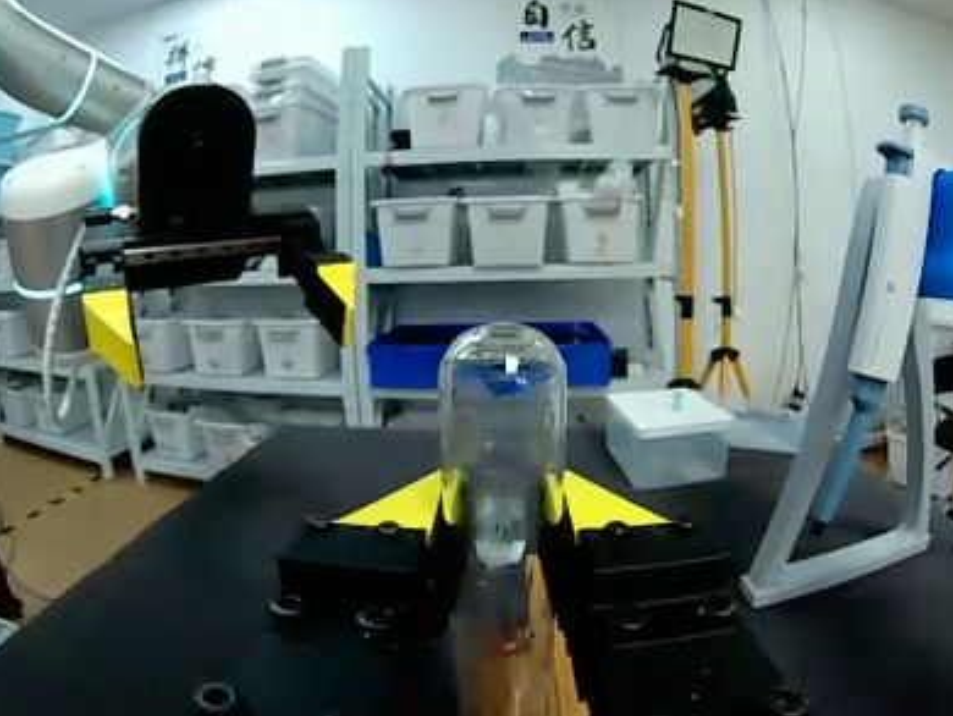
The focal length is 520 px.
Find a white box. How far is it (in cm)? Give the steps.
Pixel: (504, 221)
Opposite edges: (470, 230), (546, 230)
Span in pixels = 546 - 470 = 76 px
Real span ~ 25.1 cm
Distance from the camera = focal length * real span / span in pixels = 520 * 25.1 / 76 = 171.7 cm
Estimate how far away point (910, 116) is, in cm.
19.8
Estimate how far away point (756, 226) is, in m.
2.301
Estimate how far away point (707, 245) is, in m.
2.272
